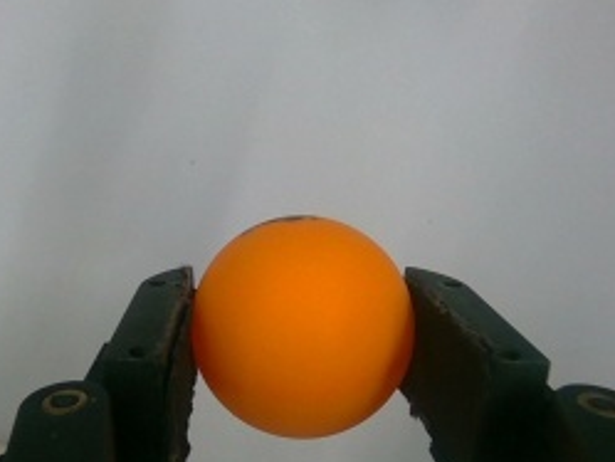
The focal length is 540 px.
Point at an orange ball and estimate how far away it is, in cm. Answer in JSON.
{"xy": [305, 322], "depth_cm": 7.7}
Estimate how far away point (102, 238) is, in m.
0.29
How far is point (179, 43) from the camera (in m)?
0.29
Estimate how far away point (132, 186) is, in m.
0.29
